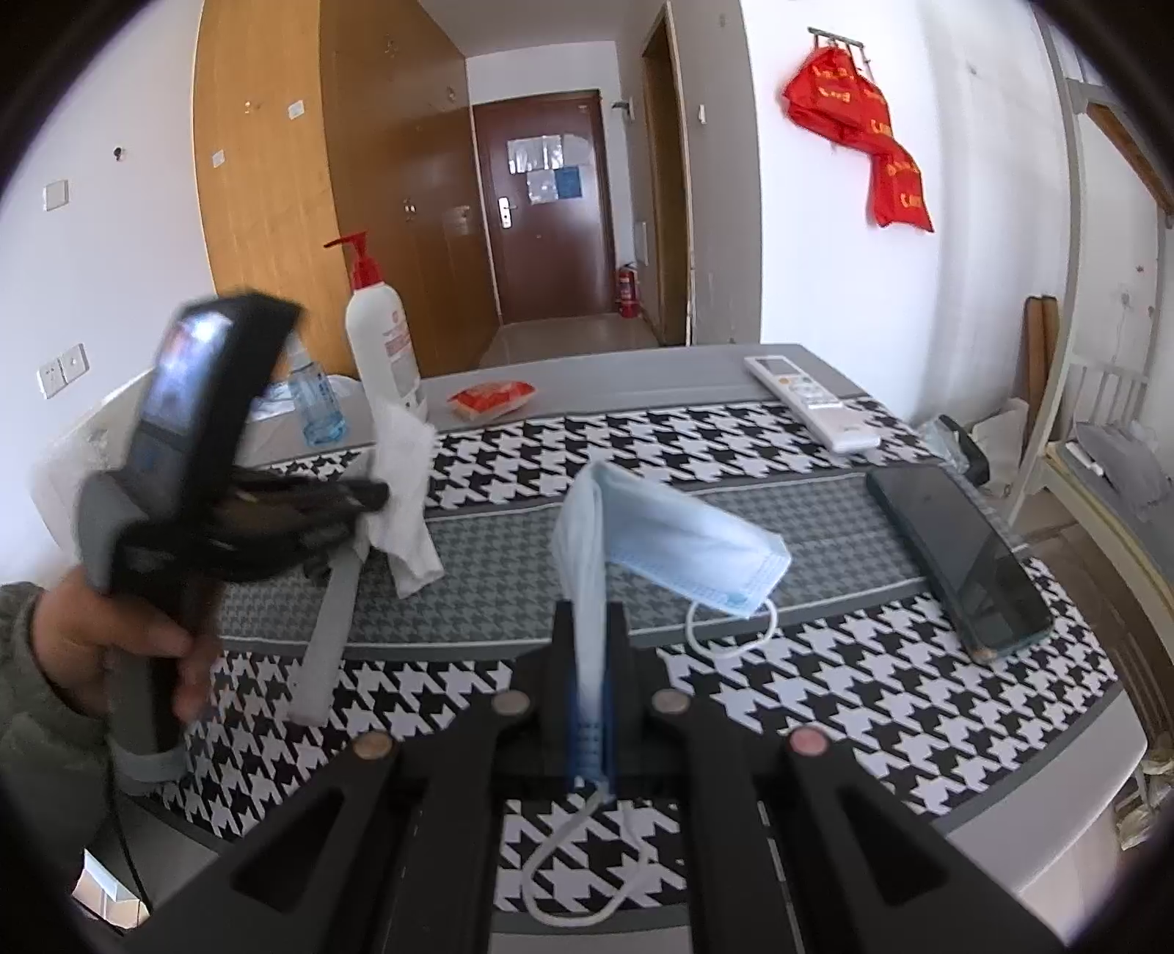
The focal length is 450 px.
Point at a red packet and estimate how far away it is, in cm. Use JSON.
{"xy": [491, 398], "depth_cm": 39.0}
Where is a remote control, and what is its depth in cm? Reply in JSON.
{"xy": [811, 401], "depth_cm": 34.4}
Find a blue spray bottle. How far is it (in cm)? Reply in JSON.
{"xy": [317, 408], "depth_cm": 39.6}
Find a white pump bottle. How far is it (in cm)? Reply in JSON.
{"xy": [381, 346], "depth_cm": 34.0}
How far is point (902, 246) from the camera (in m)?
1.02
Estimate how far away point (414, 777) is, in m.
0.06
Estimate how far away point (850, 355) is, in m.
1.26
